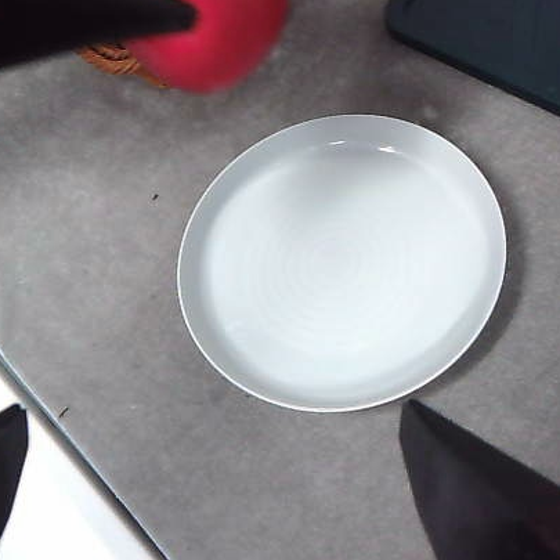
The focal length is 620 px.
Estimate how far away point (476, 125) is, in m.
0.375
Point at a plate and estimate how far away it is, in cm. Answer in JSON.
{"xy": [342, 262], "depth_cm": 36.7}
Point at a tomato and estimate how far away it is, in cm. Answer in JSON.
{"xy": [212, 11], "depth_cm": 25.8}
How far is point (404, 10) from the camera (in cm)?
42.0
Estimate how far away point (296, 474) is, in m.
0.332
